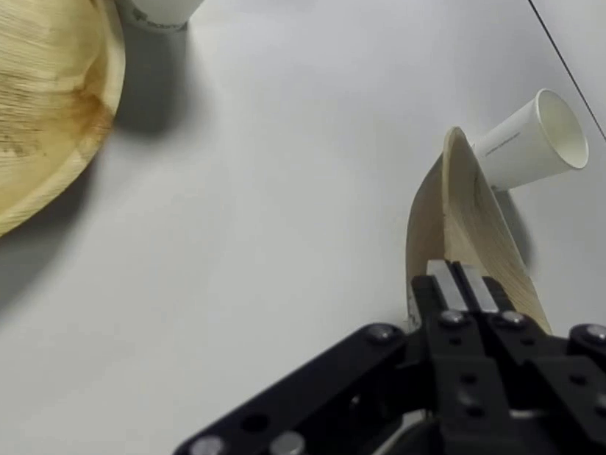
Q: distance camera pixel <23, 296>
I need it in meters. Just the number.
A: 0.250
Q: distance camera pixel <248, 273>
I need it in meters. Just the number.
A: 0.318
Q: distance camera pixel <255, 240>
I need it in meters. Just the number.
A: 0.329
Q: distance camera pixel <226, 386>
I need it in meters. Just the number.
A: 0.286
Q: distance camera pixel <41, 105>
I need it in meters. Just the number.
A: 0.267
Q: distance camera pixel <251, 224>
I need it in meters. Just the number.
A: 0.331
